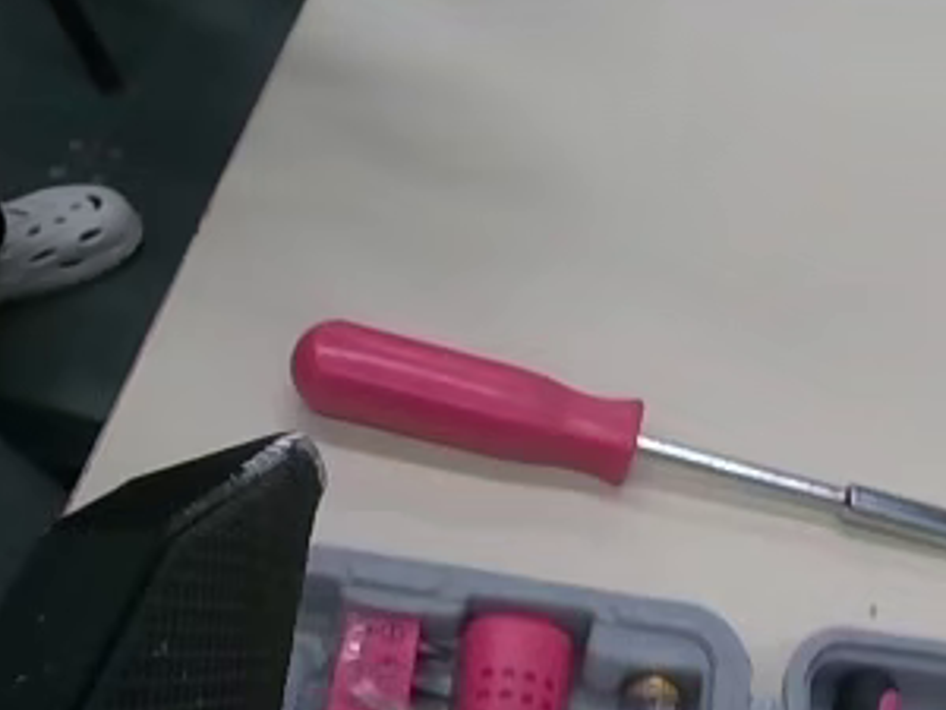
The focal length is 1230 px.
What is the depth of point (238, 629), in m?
0.083
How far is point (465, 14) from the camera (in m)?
0.418
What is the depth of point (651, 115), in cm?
39.9
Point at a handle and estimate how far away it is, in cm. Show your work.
Position in the image: (367, 377)
Opposite edges: (295, 358), (635, 443)
Size in the image = √((635 − 295)² + (443 − 358)²) = 350 px
Physical size ≈ 8.3 cm
Depth = focal length × physical size ÷ size in the image = 1230 × 8.3 ÷ 350 = 29.2 cm
